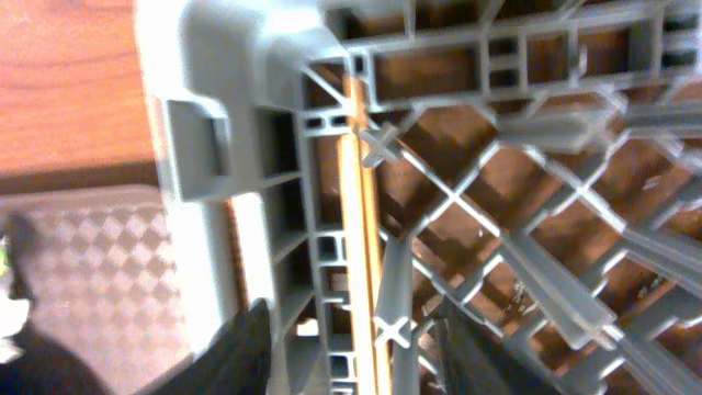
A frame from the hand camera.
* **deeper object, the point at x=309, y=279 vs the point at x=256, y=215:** The point at x=309, y=279
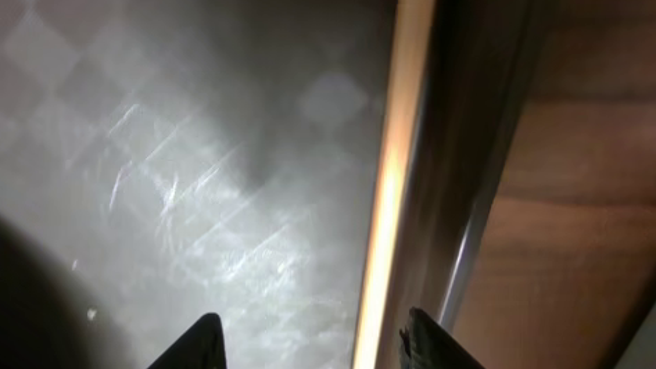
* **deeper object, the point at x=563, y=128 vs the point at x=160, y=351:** The point at x=160, y=351
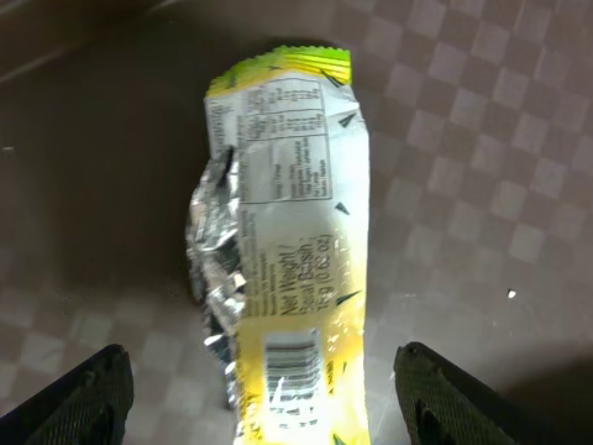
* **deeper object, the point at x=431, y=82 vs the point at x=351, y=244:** The point at x=431, y=82
